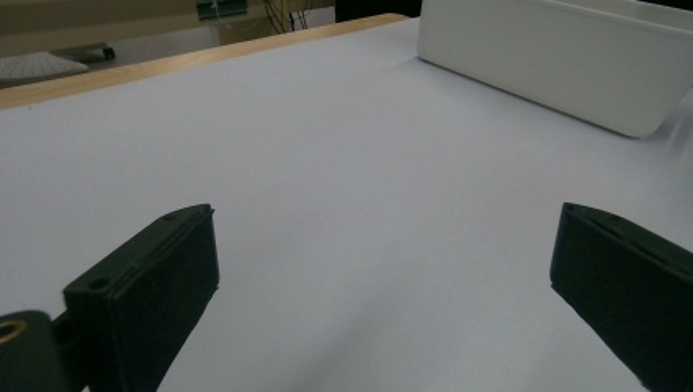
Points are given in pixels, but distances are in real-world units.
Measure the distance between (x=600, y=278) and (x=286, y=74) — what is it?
363 mm

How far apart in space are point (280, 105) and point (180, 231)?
0.27 meters

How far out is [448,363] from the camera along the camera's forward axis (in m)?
0.16

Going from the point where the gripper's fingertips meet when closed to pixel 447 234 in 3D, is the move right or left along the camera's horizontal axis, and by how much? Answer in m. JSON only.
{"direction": "right", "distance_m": 0.052}

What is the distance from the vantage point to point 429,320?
173mm

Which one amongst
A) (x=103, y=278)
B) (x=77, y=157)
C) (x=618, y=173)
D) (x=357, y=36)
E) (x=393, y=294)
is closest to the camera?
(x=103, y=278)

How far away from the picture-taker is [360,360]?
0.16 metres

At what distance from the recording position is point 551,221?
23.6cm

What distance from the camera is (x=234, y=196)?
0.23 m

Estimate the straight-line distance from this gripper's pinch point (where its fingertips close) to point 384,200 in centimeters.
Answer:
12.6

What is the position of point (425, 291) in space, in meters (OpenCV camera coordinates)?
(0.041, 0.050, 0.186)

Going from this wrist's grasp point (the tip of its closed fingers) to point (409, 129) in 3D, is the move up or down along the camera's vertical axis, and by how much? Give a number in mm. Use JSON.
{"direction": "up", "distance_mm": 66}

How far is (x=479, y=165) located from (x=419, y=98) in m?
0.12

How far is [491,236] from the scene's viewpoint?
22.1 centimetres

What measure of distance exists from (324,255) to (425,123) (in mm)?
181

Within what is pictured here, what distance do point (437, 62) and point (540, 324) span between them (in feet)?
1.10

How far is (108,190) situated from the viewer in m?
0.23

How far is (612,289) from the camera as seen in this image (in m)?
0.07

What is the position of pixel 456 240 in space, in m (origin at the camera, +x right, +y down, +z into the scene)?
(0.067, 0.027, 0.215)

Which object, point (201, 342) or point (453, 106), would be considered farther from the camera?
point (453, 106)

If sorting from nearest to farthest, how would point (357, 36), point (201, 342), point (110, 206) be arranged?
1. point (201, 342)
2. point (110, 206)
3. point (357, 36)

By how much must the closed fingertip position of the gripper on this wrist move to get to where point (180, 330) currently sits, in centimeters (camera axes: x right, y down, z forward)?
(-4.6, 2.2, -3.6)

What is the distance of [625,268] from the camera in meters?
0.07

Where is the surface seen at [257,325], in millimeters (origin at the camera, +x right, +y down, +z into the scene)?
(-42, 60, 164)

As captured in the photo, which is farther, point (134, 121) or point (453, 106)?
point (453, 106)

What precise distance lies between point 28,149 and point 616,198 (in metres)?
0.43

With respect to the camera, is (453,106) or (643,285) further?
(453,106)
